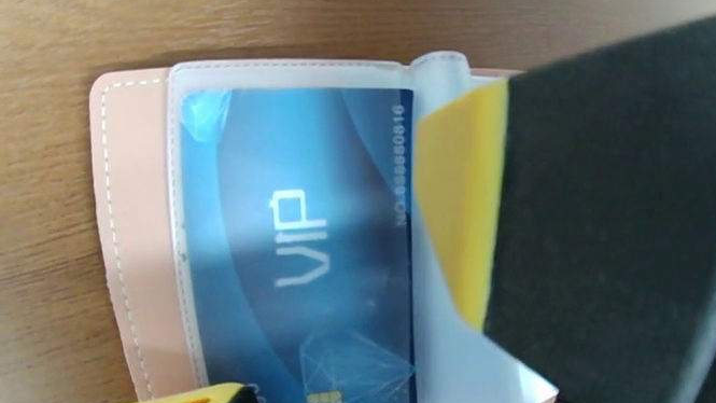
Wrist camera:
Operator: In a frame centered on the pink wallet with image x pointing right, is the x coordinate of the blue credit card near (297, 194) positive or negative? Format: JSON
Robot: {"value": "positive"}
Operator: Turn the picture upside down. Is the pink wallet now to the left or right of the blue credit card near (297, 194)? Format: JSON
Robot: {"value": "right"}
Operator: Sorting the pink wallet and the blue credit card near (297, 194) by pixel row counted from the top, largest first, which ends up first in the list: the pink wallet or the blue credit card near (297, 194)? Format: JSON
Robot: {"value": "the blue credit card"}
